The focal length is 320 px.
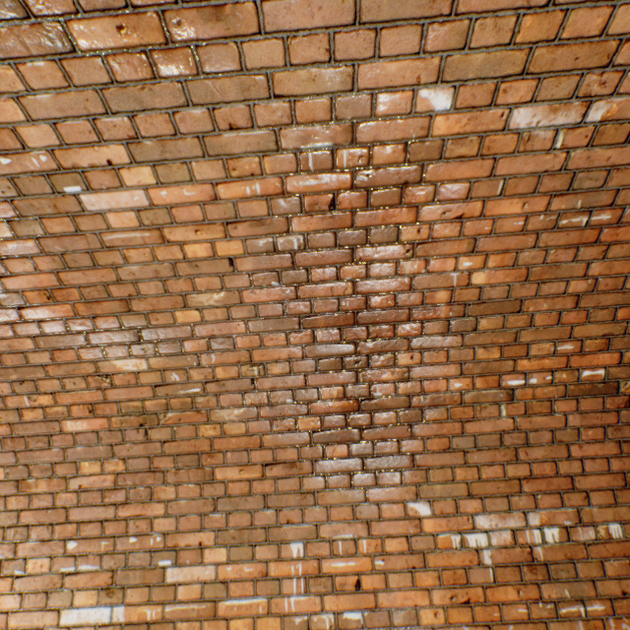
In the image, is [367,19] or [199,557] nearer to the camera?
[367,19]

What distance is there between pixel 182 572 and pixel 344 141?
99.6 inches

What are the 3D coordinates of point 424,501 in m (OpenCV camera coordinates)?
(0.67, 1.14, 1.92)

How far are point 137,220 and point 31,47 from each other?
639 millimetres

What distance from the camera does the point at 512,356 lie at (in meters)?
1.87

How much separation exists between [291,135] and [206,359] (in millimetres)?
1294

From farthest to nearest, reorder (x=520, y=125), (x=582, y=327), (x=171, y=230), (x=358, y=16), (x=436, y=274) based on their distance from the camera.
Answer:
(x=582, y=327), (x=436, y=274), (x=171, y=230), (x=520, y=125), (x=358, y=16)

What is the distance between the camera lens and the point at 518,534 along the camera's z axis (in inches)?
73.8

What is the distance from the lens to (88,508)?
6.51ft

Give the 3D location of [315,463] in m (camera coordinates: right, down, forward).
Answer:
(0.00, 0.92, 1.96)

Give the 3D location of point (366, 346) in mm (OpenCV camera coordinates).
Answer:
(305, 189, 1861)

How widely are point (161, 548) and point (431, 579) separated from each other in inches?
64.1

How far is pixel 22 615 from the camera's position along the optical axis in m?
1.89

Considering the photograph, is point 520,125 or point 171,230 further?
point 171,230

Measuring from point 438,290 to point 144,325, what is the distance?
167cm

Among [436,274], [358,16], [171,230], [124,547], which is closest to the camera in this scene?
[358,16]

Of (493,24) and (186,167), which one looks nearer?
(493,24)

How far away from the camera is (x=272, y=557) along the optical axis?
190cm

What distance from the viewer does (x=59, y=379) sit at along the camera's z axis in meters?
1.92

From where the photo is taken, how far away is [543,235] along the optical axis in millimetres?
1601

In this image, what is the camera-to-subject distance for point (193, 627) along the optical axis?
184 centimetres

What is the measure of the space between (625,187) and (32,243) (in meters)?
2.87

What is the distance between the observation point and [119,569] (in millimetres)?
1921
